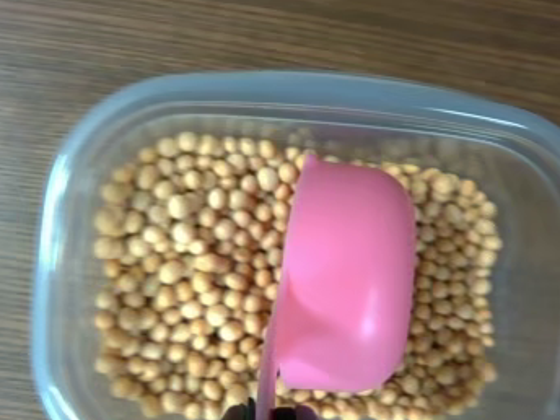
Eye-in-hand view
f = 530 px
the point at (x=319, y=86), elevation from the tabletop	2.8 in
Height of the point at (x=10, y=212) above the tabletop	0.0 in
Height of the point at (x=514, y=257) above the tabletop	1.4 in
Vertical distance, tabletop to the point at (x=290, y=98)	2.8 in
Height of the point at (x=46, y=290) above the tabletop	2.8 in
